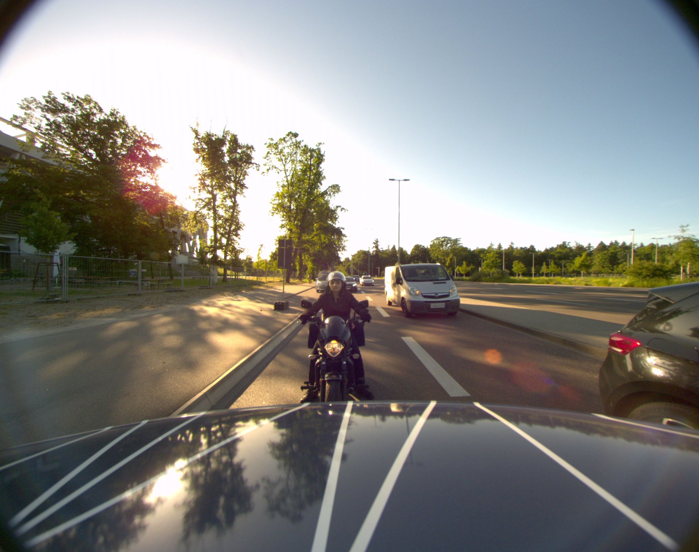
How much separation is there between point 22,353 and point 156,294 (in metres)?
12.7

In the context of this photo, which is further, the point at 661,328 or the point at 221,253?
the point at 221,253

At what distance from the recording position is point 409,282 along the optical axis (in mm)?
9094

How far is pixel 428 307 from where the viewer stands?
26.6 ft

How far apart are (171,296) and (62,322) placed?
287 inches

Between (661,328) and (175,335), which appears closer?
(661,328)

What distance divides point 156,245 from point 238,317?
2243 centimetres

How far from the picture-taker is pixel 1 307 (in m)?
9.65

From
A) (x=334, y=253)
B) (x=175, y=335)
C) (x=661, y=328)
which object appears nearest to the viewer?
(x=661, y=328)

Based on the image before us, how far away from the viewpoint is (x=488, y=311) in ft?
31.4

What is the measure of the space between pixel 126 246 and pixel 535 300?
38.1 meters

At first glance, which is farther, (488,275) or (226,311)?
(488,275)

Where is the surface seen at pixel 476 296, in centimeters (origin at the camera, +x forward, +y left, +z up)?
(1711, -873, -120)

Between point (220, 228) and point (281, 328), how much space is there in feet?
102

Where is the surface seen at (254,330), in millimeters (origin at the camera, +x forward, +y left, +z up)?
(6888, 2700, -1451)

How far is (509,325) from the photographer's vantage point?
22.7 feet

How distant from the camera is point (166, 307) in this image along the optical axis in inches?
423

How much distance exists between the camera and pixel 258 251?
54489 mm

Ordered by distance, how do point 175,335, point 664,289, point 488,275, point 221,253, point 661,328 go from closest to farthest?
1. point 661,328
2. point 175,335
3. point 664,289
4. point 221,253
5. point 488,275

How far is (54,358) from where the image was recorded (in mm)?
4435

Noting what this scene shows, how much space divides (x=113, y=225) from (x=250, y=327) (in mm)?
28168

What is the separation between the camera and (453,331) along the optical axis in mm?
7020

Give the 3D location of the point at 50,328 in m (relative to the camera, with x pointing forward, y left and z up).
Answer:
(6.52, 7.99, -1.32)
